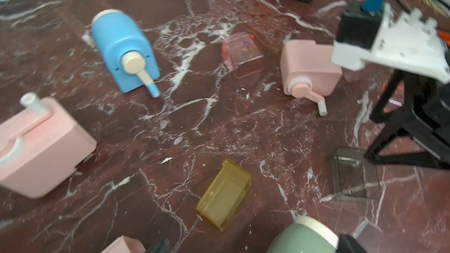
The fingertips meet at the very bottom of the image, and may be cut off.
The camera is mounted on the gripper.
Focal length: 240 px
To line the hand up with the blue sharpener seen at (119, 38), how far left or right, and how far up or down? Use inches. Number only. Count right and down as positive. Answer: -6.3, -1.3
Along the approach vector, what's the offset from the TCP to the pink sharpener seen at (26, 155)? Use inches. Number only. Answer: 4.6
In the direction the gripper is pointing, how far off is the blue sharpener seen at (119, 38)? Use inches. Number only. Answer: 8.8
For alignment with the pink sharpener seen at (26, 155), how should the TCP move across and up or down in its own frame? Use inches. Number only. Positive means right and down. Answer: -8.4, 1.8
